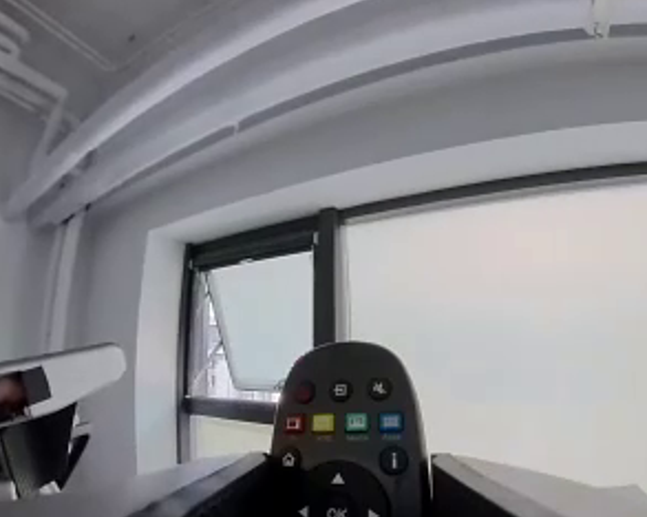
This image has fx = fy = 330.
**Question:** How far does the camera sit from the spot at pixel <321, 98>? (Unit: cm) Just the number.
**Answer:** 116.4

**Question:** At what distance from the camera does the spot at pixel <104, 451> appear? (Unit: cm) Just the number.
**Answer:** 144.6

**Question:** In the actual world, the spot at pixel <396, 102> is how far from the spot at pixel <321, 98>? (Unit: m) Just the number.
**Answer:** 0.270

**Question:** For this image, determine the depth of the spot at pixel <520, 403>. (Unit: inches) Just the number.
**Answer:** 38.4

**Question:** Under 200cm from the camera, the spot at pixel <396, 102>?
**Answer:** yes

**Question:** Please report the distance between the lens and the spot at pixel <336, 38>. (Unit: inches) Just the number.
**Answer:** 35.5

